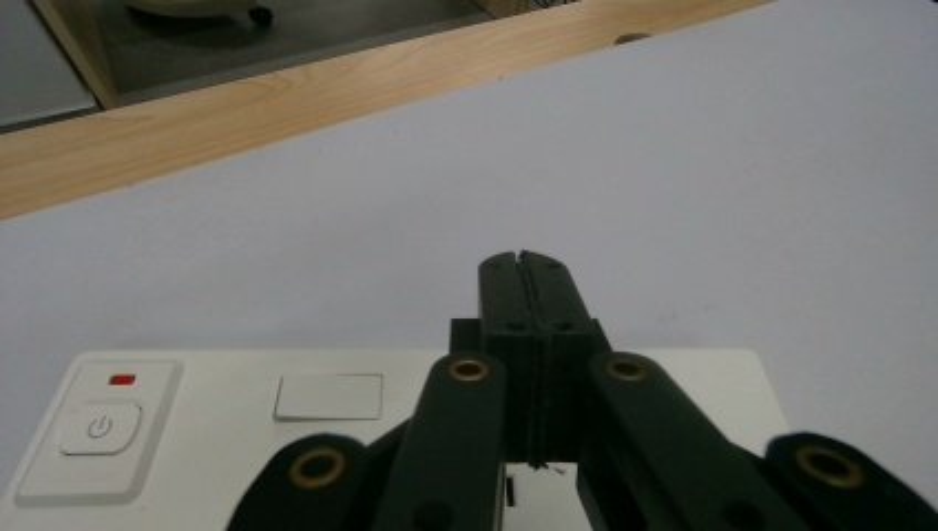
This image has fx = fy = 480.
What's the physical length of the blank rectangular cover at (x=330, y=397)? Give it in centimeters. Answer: 2.9 cm
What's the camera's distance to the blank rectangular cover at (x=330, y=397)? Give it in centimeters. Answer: 13.8 cm
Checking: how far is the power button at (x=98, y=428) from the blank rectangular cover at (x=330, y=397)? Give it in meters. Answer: 0.060 m
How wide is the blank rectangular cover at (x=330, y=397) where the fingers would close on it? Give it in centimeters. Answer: 1.3 cm
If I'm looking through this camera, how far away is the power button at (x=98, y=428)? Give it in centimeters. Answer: 12.7 cm
